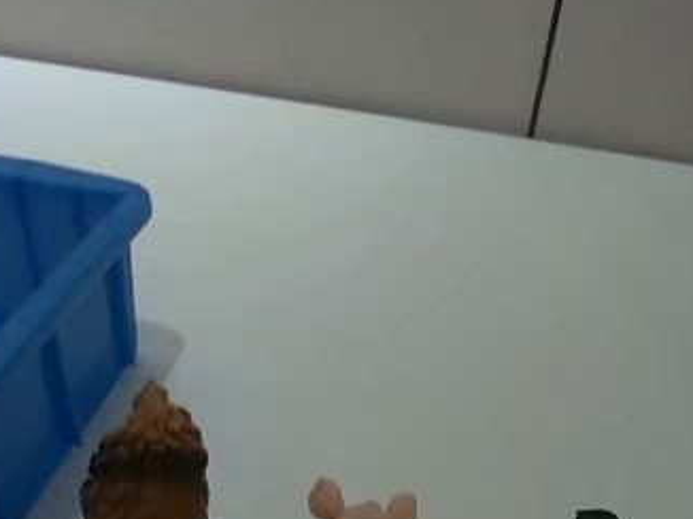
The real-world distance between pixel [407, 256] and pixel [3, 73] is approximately 12.5 in.
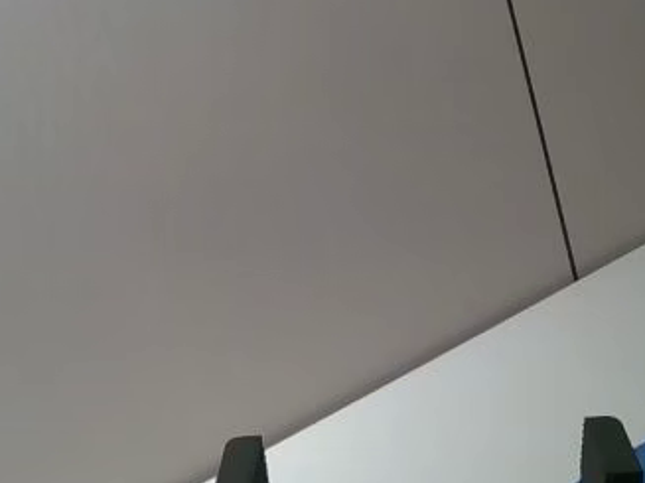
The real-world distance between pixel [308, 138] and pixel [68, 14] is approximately 6.6 in.
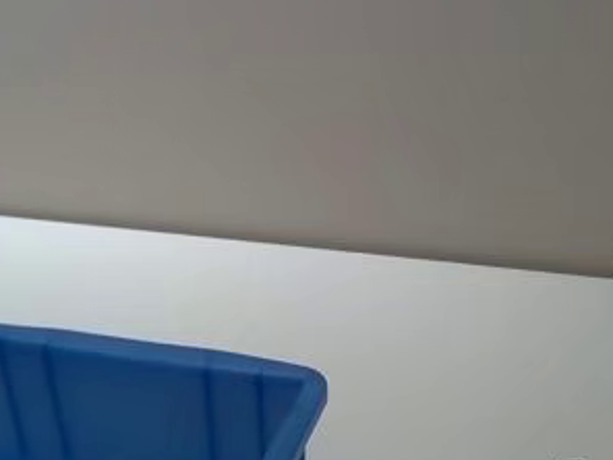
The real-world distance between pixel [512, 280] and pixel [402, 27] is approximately 7.2 in.
